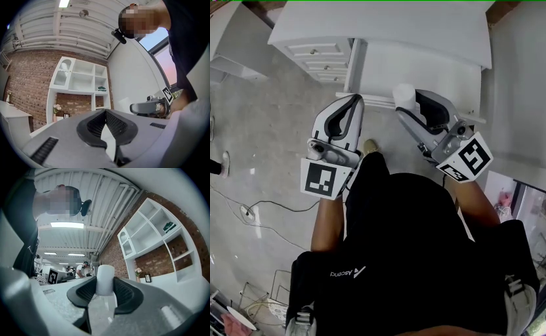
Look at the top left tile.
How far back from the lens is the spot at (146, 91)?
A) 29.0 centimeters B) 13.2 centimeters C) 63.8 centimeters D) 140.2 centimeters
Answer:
C) 63.8 centimeters
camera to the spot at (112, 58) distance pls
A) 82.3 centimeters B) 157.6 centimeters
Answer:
B) 157.6 centimeters
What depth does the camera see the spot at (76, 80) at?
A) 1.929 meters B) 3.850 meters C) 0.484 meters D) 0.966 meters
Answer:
D) 0.966 meters
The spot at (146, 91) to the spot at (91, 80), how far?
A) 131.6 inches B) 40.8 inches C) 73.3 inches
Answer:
B) 40.8 inches
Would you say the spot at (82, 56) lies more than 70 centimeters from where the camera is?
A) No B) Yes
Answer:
B) Yes
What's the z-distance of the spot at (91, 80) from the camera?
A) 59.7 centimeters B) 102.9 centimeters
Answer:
B) 102.9 centimeters
